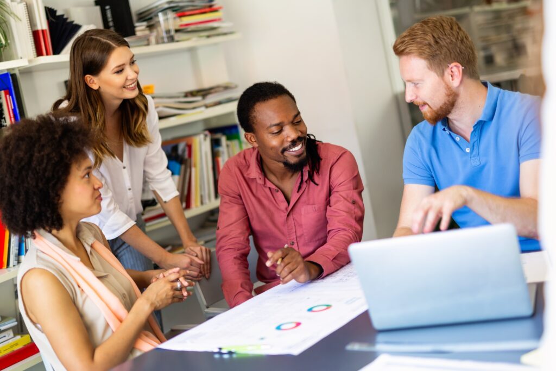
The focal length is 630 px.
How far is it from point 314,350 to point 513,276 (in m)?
0.39

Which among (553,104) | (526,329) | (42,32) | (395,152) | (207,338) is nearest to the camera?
(553,104)

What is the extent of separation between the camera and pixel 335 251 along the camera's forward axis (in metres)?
1.90

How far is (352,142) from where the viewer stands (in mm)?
3260

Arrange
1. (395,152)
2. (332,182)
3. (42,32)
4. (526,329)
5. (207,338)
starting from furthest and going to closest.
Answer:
(395,152) → (42,32) → (332,182) → (207,338) → (526,329)

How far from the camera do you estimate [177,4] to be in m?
3.08

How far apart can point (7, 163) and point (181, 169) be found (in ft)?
5.21

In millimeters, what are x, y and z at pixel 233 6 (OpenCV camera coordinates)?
(-252, -1009, 3572)

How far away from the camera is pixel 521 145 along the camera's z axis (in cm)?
176

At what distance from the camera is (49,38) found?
262 cm

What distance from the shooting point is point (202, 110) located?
3160 millimetres

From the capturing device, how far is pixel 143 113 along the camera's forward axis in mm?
2490

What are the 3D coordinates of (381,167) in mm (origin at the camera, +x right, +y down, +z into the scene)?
(551, -95, 3363)

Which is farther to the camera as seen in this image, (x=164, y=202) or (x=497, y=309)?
(x=164, y=202)

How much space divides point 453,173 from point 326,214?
0.44 m

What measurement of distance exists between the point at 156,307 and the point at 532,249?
102 centimetres

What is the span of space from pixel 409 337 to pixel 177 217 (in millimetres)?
1633

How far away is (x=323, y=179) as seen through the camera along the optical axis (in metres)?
2.15

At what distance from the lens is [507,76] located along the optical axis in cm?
336

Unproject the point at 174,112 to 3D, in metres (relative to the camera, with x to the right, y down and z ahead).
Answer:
(-0.50, -0.35, 3.06)

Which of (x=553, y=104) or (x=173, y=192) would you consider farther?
(x=173, y=192)

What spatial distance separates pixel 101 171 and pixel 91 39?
19.2 inches

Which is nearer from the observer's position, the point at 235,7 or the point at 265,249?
the point at 265,249
